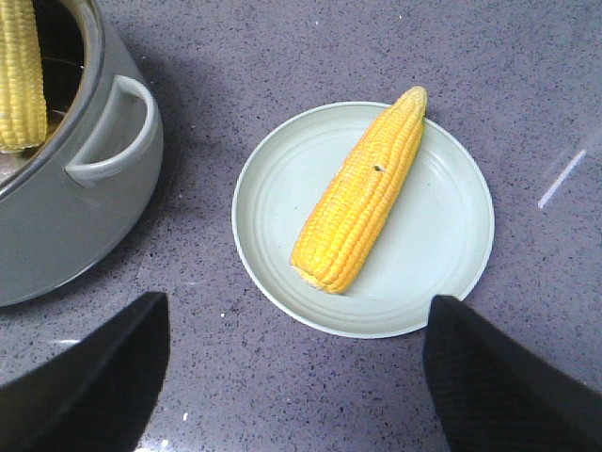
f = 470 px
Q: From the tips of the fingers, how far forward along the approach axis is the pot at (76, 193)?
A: Around 16.9 centimeters.
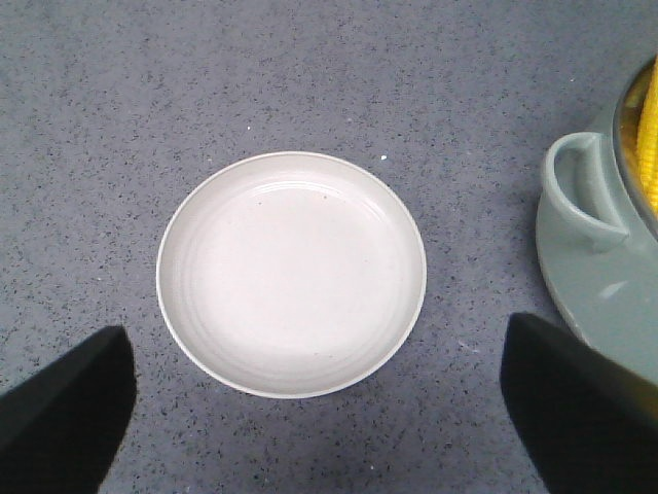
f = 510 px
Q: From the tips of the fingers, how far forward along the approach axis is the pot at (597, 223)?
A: Around 15.9 centimeters.
